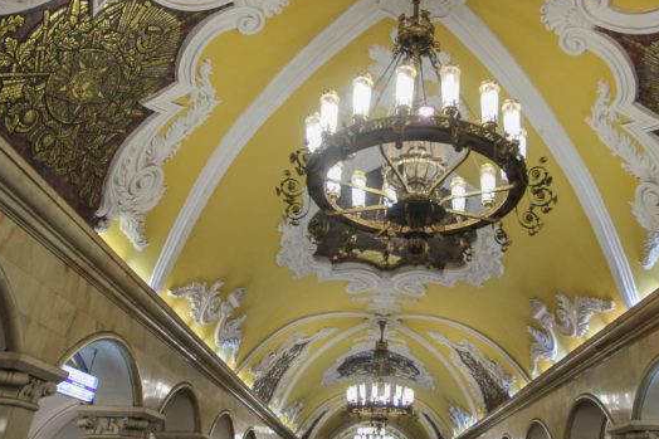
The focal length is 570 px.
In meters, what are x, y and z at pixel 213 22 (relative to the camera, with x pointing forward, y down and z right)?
(5.23, -1.80, -1.03)

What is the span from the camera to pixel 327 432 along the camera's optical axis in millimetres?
28807

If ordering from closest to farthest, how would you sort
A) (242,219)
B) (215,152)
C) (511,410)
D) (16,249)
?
(16,249)
(215,152)
(242,219)
(511,410)

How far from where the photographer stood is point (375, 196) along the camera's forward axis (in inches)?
330

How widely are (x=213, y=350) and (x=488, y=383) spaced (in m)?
7.72

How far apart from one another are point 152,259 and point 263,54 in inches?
117

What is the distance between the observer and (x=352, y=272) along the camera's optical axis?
11302mm

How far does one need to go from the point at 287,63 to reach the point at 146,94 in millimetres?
1467

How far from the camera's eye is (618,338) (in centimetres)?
728

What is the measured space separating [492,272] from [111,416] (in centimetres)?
609

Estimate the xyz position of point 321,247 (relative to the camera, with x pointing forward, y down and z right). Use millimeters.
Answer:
(10359, 476, -104)

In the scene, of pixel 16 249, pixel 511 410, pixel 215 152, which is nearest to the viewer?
pixel 16 249

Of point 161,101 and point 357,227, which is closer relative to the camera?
point 357,227

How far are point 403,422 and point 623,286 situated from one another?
2414 centimetres

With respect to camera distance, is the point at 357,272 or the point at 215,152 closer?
the point at 215,152

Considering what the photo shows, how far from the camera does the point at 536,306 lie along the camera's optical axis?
375 inches

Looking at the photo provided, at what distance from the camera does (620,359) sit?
735cm

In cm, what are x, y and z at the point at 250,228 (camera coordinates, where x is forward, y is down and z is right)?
(848, 11, -110)

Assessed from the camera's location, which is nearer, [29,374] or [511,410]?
[29,374]

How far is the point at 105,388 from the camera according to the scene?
7492 mm

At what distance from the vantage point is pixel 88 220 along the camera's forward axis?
5814mm

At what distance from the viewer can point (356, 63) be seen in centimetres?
620

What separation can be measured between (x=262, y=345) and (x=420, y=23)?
32.4 feet
